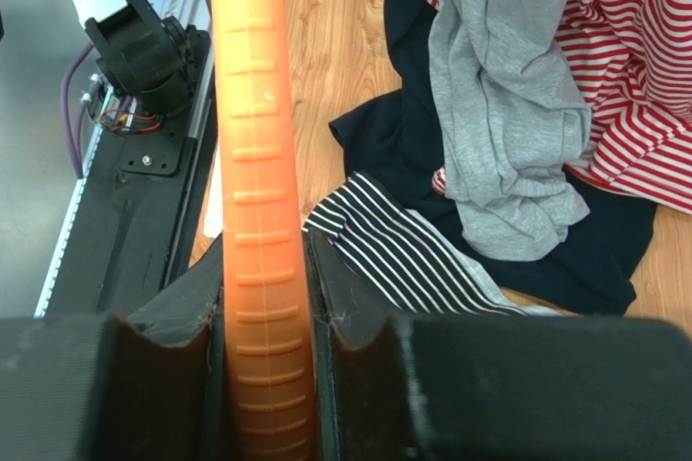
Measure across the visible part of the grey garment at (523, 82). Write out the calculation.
Real span ≈ 12.0 cm
Endpoints: (432, 81), (574, 83)
Span in the image = √((574 − 432)² + (83 − 81)²) = 142 px
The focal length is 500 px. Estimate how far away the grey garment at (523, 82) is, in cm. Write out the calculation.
Distance = focal length × real span ÷ span in the image = 500 × 12.0 ÷ 142 = 42.3 cm
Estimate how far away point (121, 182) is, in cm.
56.9
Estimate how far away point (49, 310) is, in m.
0.519
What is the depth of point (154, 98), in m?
0.546
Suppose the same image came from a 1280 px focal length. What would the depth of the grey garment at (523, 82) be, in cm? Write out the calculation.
Distance = focal length × real span ÷ span in the image = 1280 × 12.0 ÷ 142 = 108.2 cm
